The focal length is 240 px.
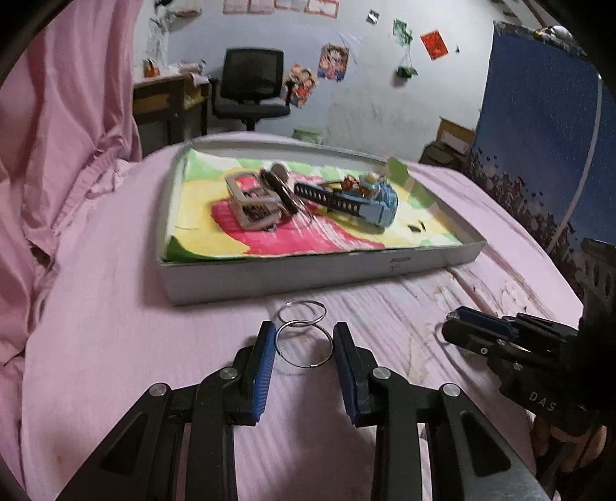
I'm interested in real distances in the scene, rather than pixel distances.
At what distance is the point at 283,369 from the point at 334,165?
33.5cm

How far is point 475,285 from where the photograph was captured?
203 mm

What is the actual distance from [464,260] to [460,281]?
0.126ft

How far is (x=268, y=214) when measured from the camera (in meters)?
0.191

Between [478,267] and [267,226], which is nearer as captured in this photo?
[267,226]

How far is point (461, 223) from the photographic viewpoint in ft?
0.899

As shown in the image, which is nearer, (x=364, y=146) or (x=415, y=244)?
(x=415, y=244)

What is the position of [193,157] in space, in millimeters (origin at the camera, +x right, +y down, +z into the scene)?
(-140, -141, 254)

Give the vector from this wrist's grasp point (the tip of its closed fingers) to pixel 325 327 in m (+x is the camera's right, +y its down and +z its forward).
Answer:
(0.013, -0.001, 0.003)

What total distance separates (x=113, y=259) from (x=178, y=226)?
61mm

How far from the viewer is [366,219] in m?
0.226

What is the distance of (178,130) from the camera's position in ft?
2.272

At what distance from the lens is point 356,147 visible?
2102mm

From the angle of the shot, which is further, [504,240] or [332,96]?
[332,96]

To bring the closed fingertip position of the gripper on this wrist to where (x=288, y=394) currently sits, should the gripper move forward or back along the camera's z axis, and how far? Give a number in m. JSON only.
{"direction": "back", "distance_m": 0.033}

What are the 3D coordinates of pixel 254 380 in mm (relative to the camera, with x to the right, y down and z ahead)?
(-16, 37, 72)

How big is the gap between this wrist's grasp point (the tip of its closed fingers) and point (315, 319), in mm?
11

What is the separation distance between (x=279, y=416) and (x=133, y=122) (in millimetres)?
981

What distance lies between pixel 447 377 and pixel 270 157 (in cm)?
33.2

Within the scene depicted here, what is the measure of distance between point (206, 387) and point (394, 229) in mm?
240

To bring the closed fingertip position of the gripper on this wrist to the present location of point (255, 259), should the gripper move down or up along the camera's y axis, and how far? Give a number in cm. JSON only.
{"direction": "up", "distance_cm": 3.9}

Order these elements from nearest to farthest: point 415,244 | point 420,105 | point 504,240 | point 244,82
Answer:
point 415,244 < point 504,240 < point 244,82 < point 420,105

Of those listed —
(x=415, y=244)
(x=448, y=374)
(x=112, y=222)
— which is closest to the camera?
(x=448, y=374)

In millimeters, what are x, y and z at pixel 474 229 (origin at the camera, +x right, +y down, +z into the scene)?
(227, -52, 255)

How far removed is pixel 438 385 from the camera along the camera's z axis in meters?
0.111

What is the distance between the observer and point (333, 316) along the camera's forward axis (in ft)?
0.463

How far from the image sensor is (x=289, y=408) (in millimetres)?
92
